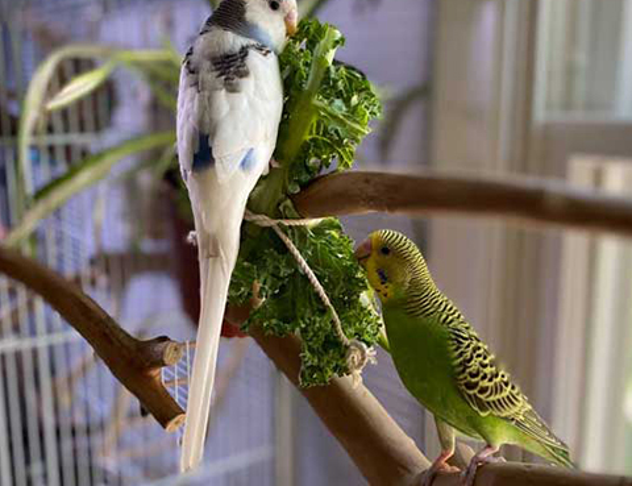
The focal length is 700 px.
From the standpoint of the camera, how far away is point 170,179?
2.08ft

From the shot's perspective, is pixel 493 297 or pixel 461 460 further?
pixel 493 297

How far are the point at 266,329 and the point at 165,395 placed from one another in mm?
42

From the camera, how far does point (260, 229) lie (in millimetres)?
231

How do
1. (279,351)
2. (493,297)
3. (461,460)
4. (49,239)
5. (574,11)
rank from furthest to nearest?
(49,239) → (574,11) → (493,297) → (279,351) → (461,460)

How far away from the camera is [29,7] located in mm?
622

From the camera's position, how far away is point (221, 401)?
0.71 m

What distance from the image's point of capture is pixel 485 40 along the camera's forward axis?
55 centimetres

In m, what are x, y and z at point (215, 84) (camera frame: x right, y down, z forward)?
(-0.03, -0.05, 0.20)

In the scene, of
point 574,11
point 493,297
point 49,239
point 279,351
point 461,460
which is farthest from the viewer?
point 49,239

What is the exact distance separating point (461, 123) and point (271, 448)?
0.42 m

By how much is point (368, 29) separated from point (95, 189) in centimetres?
30

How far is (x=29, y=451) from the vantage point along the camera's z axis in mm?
671

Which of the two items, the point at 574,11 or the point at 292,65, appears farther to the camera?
the point at 574,11

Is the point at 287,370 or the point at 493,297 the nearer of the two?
the point at 287,370

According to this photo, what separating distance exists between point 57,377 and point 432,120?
1.38 ft

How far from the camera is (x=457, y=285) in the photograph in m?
0.30

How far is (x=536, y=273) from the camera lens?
40cm

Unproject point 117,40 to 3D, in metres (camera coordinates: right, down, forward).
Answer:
(-0.19, -0.19, 0.67)

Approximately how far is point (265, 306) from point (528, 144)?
39cm

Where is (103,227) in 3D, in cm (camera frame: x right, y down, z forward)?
(-21, -2, 69)

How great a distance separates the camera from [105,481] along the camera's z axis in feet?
2.33

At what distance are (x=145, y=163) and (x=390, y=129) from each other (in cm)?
23
